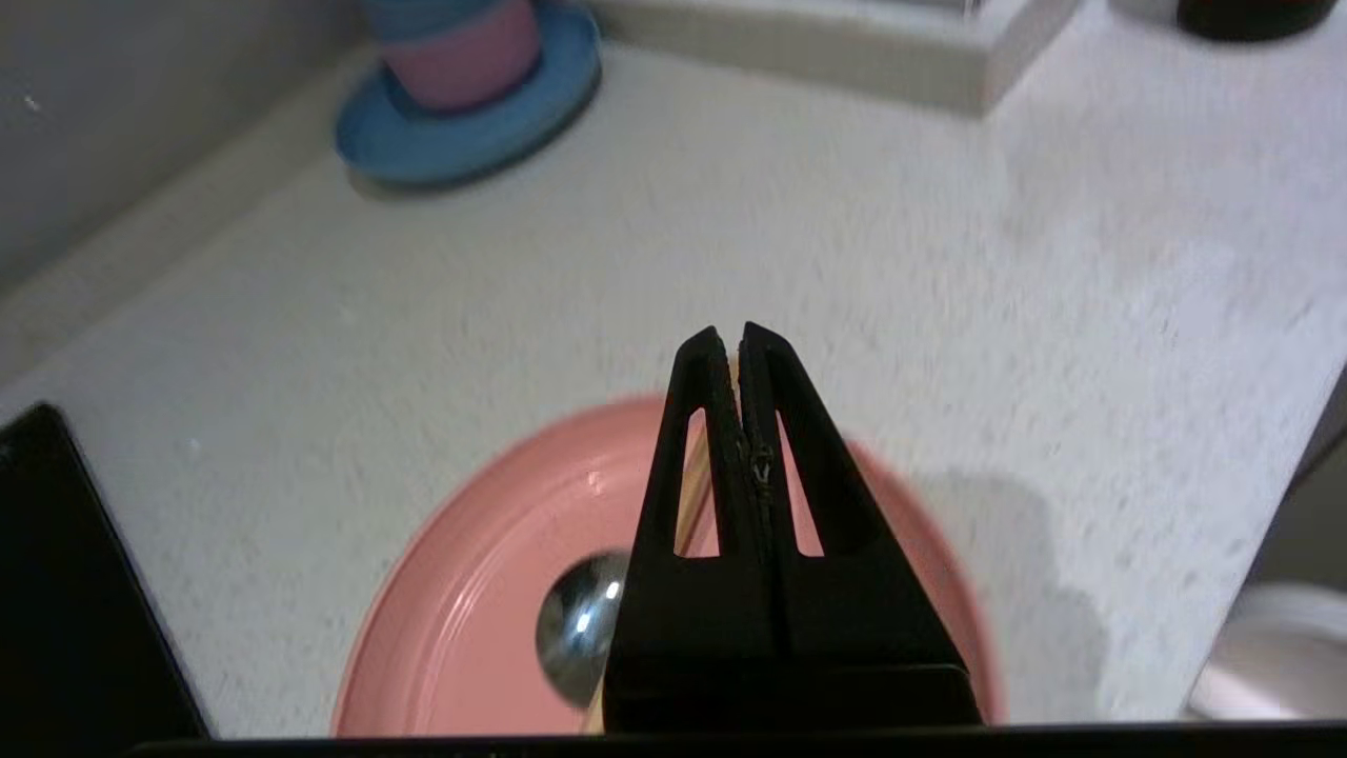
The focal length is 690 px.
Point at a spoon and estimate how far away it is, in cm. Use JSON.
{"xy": [579, 627], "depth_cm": 23.3}
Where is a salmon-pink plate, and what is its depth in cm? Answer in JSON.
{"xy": [474, 620], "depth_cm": 24.8}
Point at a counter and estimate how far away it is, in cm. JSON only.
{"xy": [842, 241], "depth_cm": 30.7}
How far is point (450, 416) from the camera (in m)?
0.318
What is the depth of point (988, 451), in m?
0.231
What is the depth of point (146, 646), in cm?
27.9
